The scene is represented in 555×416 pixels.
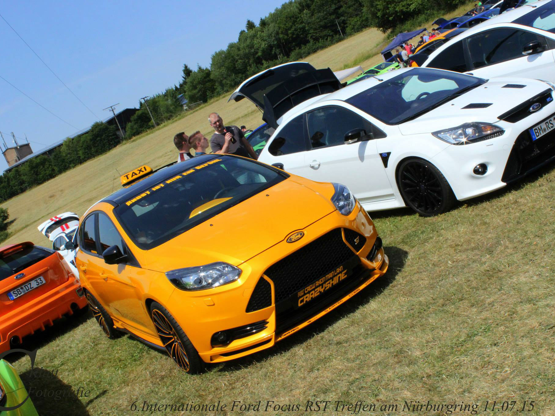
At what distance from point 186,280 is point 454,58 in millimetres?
6270

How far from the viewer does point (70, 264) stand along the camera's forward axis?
10.1m

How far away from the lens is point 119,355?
246 inches

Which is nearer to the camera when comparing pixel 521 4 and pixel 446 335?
pixel 446 335

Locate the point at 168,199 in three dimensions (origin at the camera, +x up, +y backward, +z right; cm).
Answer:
(9, -558, -112)

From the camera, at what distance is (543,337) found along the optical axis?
3284 mm

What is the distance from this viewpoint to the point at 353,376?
12.5 ft

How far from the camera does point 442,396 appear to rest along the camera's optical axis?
124 inches

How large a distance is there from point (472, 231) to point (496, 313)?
1732mm

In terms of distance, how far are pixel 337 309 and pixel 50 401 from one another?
3.18m

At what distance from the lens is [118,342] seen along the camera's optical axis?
6.76 meters

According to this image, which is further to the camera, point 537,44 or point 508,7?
point 508,7

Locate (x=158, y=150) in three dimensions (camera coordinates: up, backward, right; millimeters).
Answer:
(5324, -50106, -11007)

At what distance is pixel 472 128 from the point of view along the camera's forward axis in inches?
226

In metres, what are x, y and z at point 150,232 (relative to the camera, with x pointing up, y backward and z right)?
(-0.23, -5.22, -1.22)

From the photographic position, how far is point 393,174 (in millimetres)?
6427

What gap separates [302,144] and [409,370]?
14.5 ft

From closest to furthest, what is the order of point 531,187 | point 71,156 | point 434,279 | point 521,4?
point 434,279, point 531,187, point 521,4, point 71,156

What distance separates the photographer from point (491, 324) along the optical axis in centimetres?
368

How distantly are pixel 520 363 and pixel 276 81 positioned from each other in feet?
31.7

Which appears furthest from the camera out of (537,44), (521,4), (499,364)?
(521,4)

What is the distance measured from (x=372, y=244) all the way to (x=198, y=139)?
6170mm

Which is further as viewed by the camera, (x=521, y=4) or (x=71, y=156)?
(x=71, y=156)
